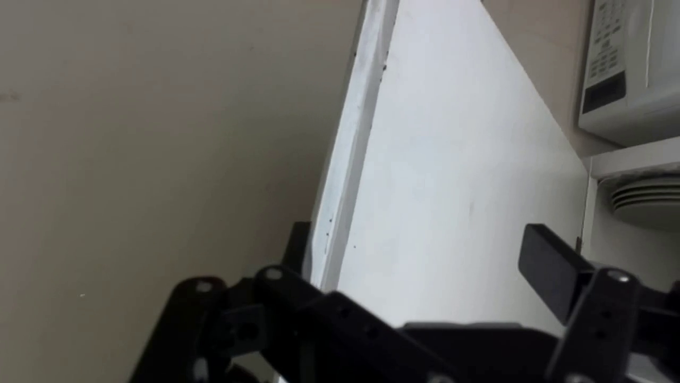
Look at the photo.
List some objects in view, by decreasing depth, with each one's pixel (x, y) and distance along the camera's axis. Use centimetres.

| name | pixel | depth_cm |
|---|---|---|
| white cabinet | [653, 255] | 67.5 |
| white plate | [664, 215] | 59.4 |
| white microwave | [630, 94] | 58.7 |

